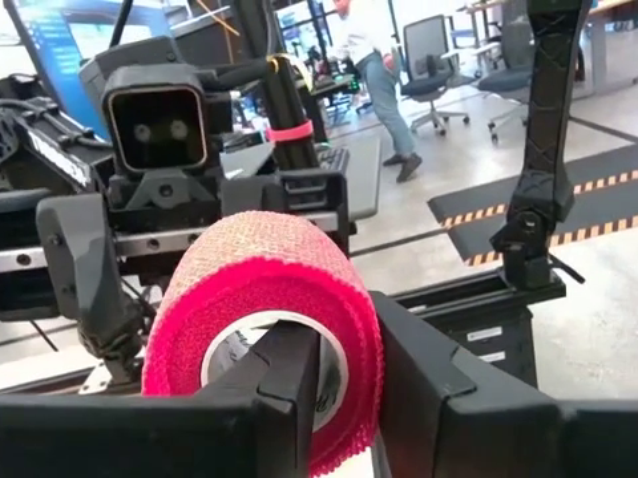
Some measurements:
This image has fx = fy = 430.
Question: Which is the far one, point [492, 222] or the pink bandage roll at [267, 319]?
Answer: It's point [492, 222].

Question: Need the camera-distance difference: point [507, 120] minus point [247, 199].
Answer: Close to 160.3 inches.

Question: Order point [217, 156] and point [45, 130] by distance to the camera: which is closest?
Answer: Closer: point [217, 156]

